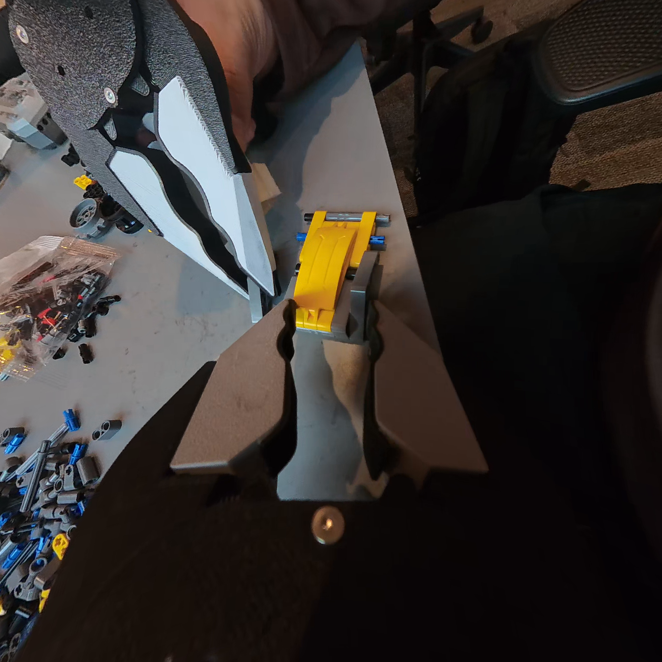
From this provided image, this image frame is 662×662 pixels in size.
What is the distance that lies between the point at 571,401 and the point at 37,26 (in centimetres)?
35.0

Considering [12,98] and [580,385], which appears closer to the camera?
[580,385]

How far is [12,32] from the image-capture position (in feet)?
0.396

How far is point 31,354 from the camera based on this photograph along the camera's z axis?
22.0 cm

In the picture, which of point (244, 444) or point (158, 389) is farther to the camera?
point (158, 389)

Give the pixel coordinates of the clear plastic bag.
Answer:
(46, 297)

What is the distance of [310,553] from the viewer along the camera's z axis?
1.82 inches

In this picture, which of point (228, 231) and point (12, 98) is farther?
point (12, 98)

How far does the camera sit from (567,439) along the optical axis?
0.639 feet

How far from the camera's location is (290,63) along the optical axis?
0.180 meters

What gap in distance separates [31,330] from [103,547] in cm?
26.5

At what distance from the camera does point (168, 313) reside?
0.198 metres

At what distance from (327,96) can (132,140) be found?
0.147 m

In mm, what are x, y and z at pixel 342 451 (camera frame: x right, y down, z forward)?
(6, 61, 140)

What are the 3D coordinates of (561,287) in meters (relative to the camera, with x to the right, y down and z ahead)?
(0.171, -0.033, 0.206)

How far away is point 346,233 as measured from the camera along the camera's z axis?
0.156 metres

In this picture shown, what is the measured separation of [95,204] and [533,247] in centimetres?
36.5

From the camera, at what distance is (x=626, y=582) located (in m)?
0.176
